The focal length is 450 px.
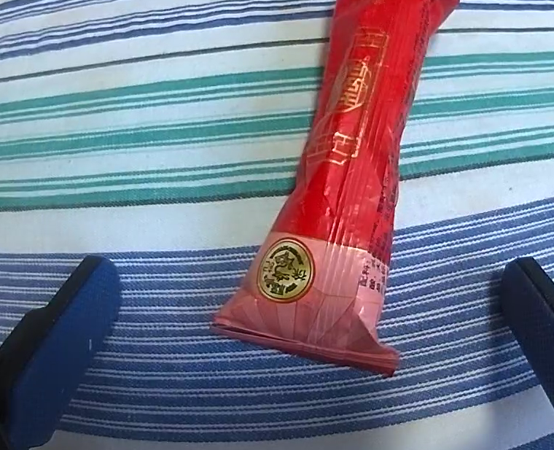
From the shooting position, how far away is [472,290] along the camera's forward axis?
112 millimetres

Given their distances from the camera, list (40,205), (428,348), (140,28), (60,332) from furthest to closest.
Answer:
(140,28), (40,205), (428,348), (60,332)

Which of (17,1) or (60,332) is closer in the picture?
(60,332)

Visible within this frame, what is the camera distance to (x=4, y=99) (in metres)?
0.151

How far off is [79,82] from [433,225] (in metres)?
0.133

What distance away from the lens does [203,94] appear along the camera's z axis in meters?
0.145

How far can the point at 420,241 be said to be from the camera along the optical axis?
4.66 inches

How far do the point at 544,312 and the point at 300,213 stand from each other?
0.059 meters

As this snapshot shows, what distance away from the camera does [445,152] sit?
0.129 metres

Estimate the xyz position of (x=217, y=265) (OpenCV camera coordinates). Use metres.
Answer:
(-0.016, 0.011, 0.120)

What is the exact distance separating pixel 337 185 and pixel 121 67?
10.2 centimetres

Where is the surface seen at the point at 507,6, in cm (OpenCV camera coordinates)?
(9.9, -9.0, 15.7)

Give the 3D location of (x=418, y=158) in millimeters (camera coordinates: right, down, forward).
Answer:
(42, -19, 129)

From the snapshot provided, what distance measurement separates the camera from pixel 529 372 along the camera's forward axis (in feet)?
0.330

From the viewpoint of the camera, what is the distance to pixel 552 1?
0.519ft

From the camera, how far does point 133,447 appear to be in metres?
0.101

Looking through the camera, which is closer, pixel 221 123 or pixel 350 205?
pixel 350 205

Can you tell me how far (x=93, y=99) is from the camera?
5.79 inches

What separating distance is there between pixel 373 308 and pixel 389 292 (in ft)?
0.058

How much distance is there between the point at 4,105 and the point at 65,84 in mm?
29

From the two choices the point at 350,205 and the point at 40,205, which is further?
the point at 40,205

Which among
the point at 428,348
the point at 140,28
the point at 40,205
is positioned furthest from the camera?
the point at 140,28
